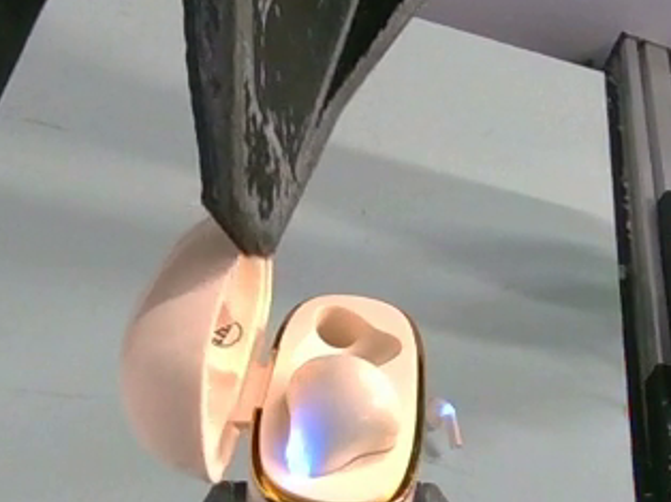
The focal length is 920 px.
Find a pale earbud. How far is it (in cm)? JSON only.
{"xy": [338, 387], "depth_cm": 11.4}
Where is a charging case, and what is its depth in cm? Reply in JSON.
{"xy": [206, 377], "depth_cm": 11.7}
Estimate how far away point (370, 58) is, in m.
0.139
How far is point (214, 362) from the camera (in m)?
0.119
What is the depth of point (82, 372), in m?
0.479
